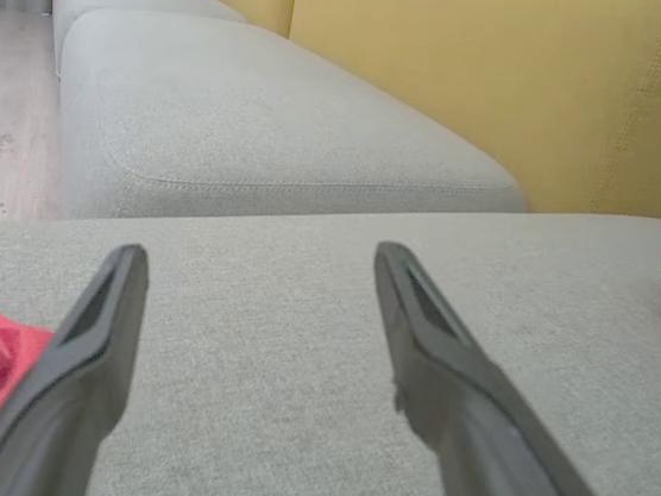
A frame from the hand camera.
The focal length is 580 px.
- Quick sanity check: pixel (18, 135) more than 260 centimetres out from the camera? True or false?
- false
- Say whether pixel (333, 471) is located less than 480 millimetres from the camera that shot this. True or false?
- true
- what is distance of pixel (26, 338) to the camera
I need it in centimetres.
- about 22.2 centimetres
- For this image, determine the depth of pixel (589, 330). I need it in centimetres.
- about 36.7 centimetres
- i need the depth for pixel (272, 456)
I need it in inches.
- about 9.0 inches
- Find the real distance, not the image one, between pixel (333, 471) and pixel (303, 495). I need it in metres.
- about 0.017 metres
